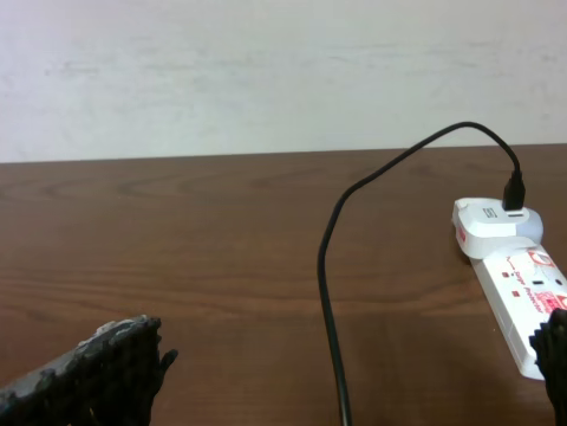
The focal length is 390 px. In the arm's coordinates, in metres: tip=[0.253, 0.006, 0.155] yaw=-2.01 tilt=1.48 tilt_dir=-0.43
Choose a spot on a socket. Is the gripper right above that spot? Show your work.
Socket: at (516, 284)
Spot straight below the gripper: below the image
Error right in the image ≈ 0.130 m
Error up in the image ≈ 0.170 m
Image right, in the arm's axes = (cos(yaw), sin(yaw)) = (cos(-2.01), sin(-2.01)) = (-0.425, -0.905)
Image up, in the arm's axes = (-sin(yaw), cos(yaw)) = (0.905, -0.425)
Move = error right × image right + error up × image up = 0.130 × (-0.425, -0.905) + 0.170 × (0.905, -0.425) = (0.099, -0.190) m
Target = tip + move = (0.253, 0.006) + (0.099, -0.190) = (0.352, -0.184) m
Distance to move = √(0.099² + (-0.190)²) = 0.214 m
Lined up (within 0.02 m)? 0.214 ≥ 0.02, so no
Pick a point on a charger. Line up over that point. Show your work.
Charger: at (488, 226)
Spot straight below the gripper: below the image
Error right in the image ≈ 0.118 m
Error up in the image ≈ 0.215 m
Image right, in the arm's axes = (cos(yaw), sin(yaw)) = (cos(-2.01), sin(-2.01)) = (-0.425, -0.905)
Image up, in the arm's axes = (-sin(yaw), cos(yaw)) = (0.905, -0.425)
Move = error right × image right + error up × image up = 0.118 × (-0.425, -0.905) + 0.215 × (0.905, -0.425) = (0.144, -0.198) m
Target = tip + move = (0.253, 0.006) + (0.144, -0.198) = (0.397, -0.192) m
Distance to move = √(0.144² + (-0.198)²) = 0.245 m
Lined up before moving (within 0.02 m)? 0.245 ≥ 0.02, so no
